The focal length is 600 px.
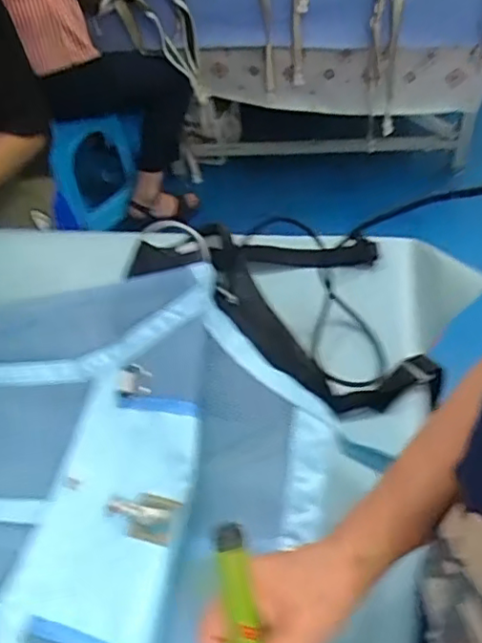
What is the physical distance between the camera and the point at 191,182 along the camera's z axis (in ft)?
6.087

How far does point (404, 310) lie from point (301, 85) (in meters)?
1.119

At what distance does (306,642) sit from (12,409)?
0.363 metres

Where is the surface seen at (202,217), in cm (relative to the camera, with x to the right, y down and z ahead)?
(-12.4, -33.6, 190.8)

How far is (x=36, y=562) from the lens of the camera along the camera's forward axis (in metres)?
0.486

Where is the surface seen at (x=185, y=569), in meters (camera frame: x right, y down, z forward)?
(-0.043, 0.190, 0.465)

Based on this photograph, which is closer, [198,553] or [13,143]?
[198,553]

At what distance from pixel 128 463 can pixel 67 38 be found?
1.097 m

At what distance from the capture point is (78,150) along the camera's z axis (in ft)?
5.229

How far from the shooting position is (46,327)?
2.066 ft

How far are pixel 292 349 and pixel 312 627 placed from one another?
0.287 meters

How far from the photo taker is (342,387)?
58.3 cm

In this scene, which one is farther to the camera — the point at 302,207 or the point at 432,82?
the point at 302,207

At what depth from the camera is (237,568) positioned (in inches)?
14.46

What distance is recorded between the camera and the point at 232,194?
1.911m

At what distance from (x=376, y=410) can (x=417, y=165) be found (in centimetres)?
148.6

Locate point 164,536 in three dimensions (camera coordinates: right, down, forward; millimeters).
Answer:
(-60, 167, 469)

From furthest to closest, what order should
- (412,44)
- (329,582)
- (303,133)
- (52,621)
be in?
1. (303,133)
2. (412,44)
3. (52,621)
4. (329,582)

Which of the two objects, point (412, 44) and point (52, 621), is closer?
point (52, 621)

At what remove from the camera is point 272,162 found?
190.1cm

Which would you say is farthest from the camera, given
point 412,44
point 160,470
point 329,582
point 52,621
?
point 412,44

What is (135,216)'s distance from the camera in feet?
5.661

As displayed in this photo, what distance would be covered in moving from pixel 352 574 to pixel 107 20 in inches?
61.64
